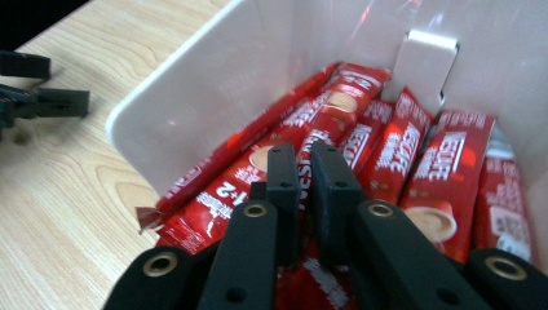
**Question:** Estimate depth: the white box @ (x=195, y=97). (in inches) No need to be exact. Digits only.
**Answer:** 4

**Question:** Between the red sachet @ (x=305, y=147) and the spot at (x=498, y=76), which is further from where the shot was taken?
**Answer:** spot at (x=498, y=76)

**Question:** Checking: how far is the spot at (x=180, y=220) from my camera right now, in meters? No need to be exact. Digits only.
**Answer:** 0.10

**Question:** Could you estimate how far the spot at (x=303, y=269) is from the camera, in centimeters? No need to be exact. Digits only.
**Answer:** 8

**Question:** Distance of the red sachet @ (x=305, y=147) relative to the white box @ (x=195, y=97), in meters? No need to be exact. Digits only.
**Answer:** 0.05

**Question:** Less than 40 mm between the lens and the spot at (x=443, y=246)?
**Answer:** Nope.

